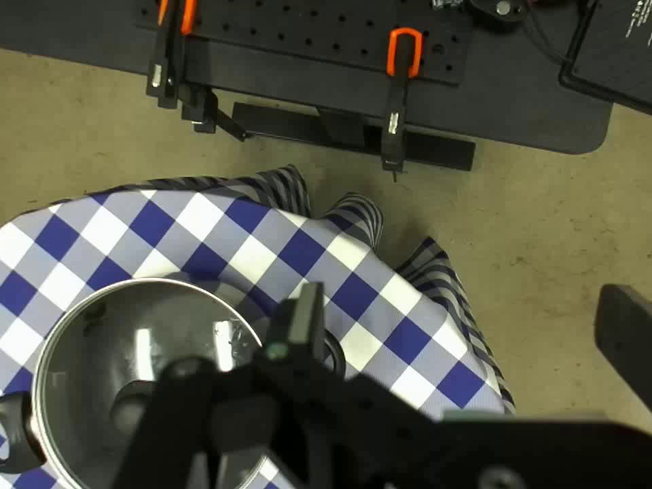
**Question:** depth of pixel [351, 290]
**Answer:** 58.6 cm

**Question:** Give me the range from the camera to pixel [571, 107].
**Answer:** 44.1 cm

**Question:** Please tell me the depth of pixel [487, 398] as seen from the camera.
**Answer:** 57.1 cm

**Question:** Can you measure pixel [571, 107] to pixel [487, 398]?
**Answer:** 33.4 cm

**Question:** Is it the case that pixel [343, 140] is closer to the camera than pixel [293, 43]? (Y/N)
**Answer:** N

